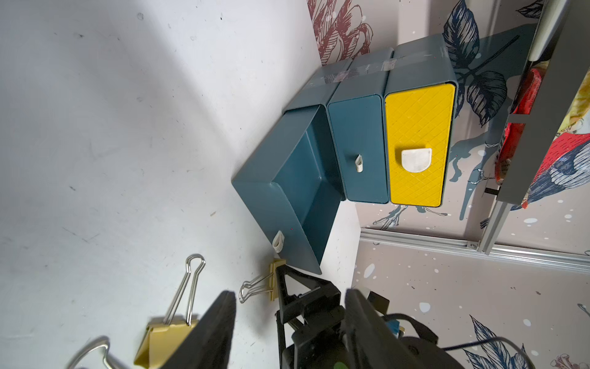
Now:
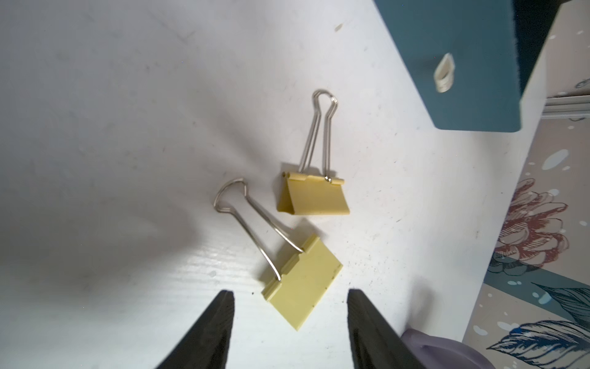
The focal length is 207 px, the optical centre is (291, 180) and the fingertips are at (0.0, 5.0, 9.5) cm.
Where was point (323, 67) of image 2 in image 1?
[198, 238]
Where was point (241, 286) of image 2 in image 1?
out of view
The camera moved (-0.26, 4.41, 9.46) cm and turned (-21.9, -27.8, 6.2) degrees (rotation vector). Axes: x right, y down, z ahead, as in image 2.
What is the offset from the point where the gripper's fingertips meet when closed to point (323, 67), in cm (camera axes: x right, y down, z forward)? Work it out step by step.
Same point in image 1: (198, 238)
Lens distortion: small, but non-square pixels can throw off triangulation
Depth ≈ 14.0 cm
Right of the camera ≈ 2.2 cm
Down from the camera ≈ -7.1 cm
From the fingertips = (right, down, depth) - fingertips = (2.2, -7.1, 14.0) - (0.0, 5.0, 9.5) = (2.2, -12.1, 4.5) cm
Between the fingers? no
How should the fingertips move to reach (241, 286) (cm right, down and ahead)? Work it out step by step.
Same point in image 1: out of view, so can't triangulate
Depth ≈ 13.4 cm
Right of the camera ≈ -3.2 cm
Down from the camera ≈ 6.4 cm
From the fingertips = (right, down, depth) - fingertips = (-3.2, 6.4, 13.4) - (0.0, 5.0, 9.5) = (-3.2, 1.4, 3.9) cm
Between the fingers? no
